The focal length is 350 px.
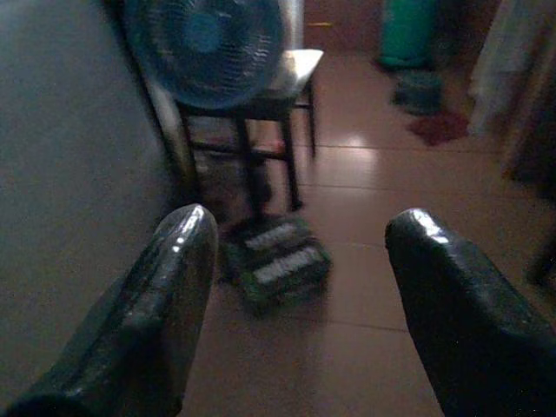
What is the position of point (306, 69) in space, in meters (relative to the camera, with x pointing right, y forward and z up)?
(0.077, 0.970, 0.372)

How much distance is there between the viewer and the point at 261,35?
525 mm

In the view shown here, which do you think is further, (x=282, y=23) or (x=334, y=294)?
(x=334, y=294)

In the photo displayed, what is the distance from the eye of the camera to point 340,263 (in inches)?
38.31

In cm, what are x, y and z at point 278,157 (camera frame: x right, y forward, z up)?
(0.1, 98.5, 13.2)

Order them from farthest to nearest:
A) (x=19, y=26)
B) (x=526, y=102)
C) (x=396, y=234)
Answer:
(x=526, y=102) → (x=19, y=26) → (x=396, y=234)

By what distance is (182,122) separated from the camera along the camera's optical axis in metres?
1.020

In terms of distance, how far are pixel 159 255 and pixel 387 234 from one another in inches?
2.62

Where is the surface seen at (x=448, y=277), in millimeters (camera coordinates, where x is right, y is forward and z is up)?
(34, 71, -15)

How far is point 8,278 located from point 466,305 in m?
0.797

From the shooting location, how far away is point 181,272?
71 millimetres

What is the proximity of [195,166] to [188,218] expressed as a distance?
3.520 feet

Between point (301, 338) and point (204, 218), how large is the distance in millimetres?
812

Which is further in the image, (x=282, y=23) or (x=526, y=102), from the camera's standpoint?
(x=526, y=102)

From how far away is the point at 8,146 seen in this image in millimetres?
631

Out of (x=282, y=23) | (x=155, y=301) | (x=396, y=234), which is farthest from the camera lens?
(x=282, y=23)

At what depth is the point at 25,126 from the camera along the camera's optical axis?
661 millimetres

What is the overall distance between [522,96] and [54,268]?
4.499ft

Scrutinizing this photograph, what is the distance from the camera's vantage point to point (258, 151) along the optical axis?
3.240 ft

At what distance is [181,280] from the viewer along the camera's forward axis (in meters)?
0.071

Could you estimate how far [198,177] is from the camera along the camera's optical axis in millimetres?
1167

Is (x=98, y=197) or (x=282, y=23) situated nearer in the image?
(x=282, y=23)

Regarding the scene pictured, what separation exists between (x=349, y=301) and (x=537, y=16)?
38.14 inches
